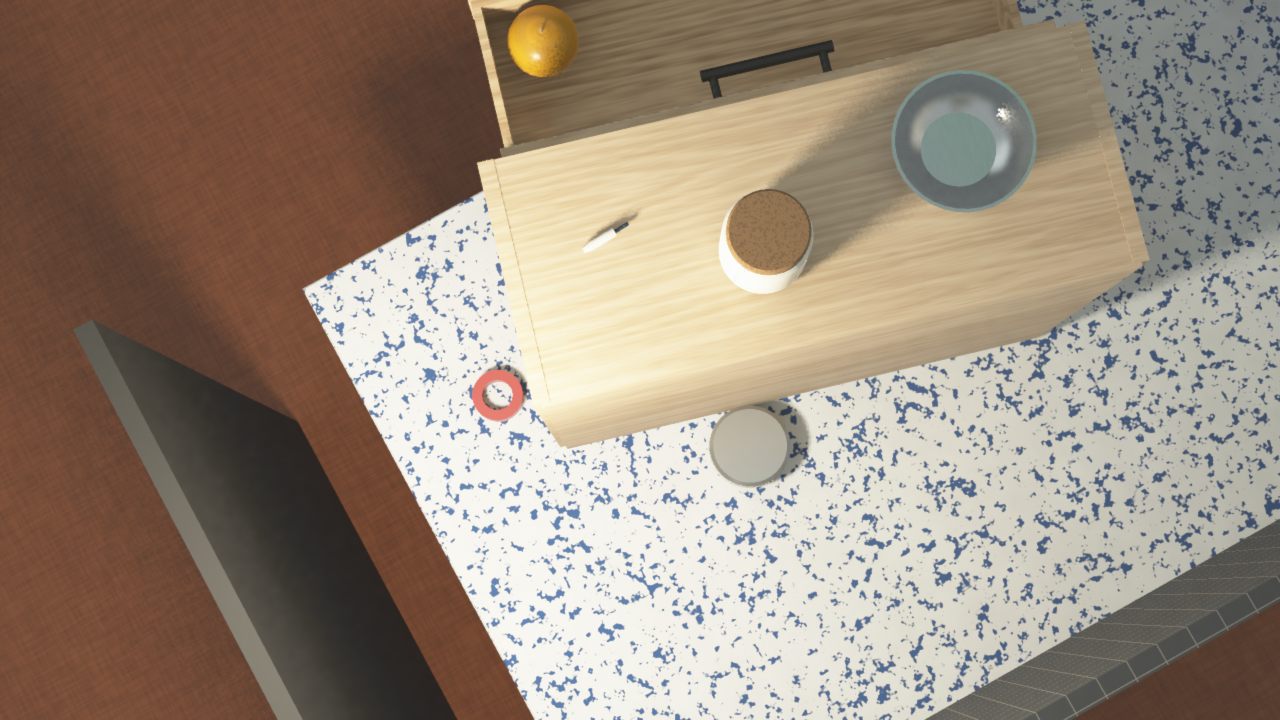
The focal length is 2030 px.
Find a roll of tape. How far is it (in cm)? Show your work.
Location: (482, 387)
Opposite edges: (479, 377), (515, 413)
Span in pixels = sqrt((515 - 479)^2 + (413 - 377)^2) = 51 px
Actual span ≈ 5.4 cm
Distance = focal length * actual span / span in pixels = 2030 * 5.4 / 51 = 214.9 cm
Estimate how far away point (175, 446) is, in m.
1.97
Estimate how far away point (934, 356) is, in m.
2.09
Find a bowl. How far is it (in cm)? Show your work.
Location: (964, 141)
Opposite edges: (892, 141), (1036, 141)
Span in pixels = 1036 - 892 = 144 px
Actual span ≈ 11.9 cm
Distance = focal length * actual span / span in pixels = 2030 * 11.9 / 144 = 167.8 cm
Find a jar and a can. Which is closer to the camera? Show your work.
Jar: at (765, 241), depth ≈ 161.1 cm
Can: at (749, 446), depth ≈ 211.7 cm
Comparison: 161.1 < 211.7
Closer to the camera: jar
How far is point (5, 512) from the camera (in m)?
2.98
